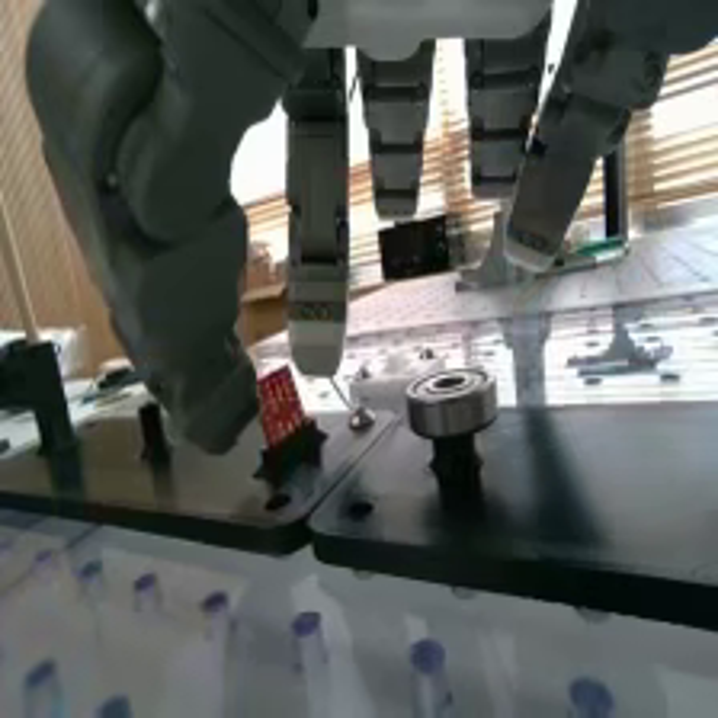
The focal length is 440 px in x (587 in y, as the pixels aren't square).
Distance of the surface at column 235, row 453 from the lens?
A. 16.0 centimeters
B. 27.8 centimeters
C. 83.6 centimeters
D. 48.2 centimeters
A
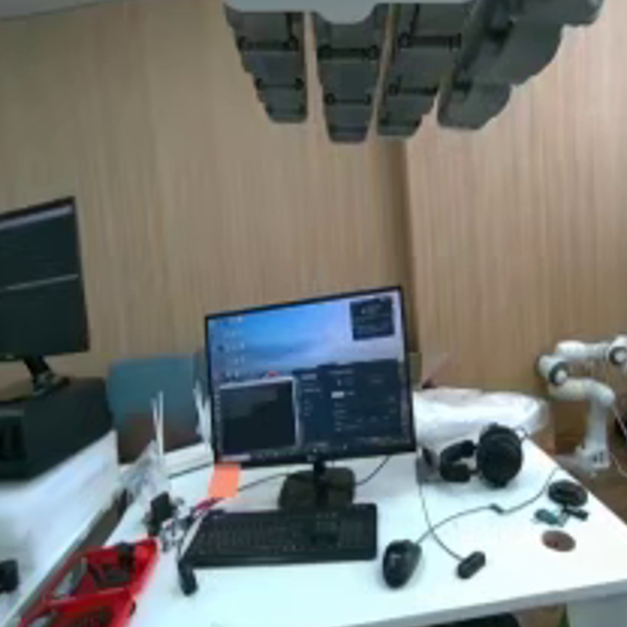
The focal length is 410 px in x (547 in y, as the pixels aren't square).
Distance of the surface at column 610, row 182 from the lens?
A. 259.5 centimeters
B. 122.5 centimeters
A
